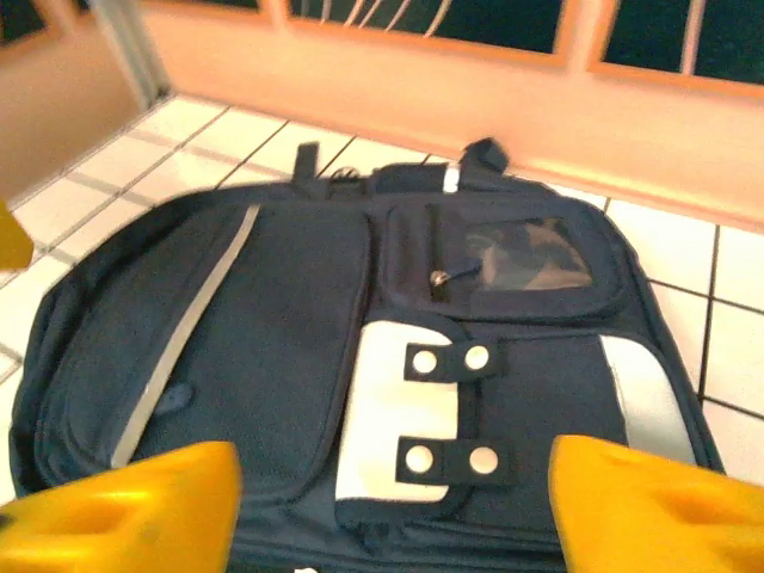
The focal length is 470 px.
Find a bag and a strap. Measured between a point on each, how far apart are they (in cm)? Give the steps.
Bag: at (394, 339), depth ~ 29.9 cm
Strap: at (158, 381), depth ~ 26.9 cm
Gap across the image ~ 13.8 cm
Depth gap = 29.9 - 26.9 = 3.0 cm
Distance = sqrt(gap across the image**2 + depth gap**2) = sqrt(13.8**2 + 3.0**2) = 14.1 cm
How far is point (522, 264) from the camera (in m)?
0.34
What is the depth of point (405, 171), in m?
0.42
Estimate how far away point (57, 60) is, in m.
0.61
